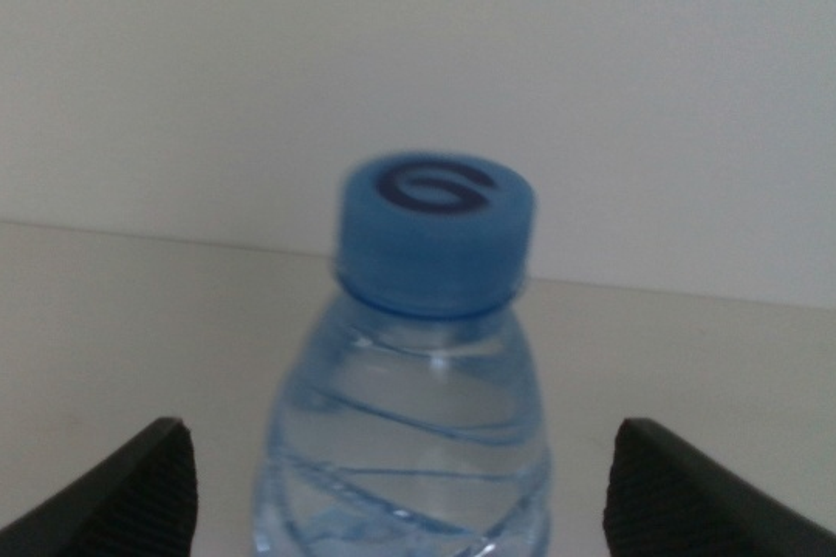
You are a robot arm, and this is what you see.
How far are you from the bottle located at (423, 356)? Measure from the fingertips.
roughly 20.9 centimetres

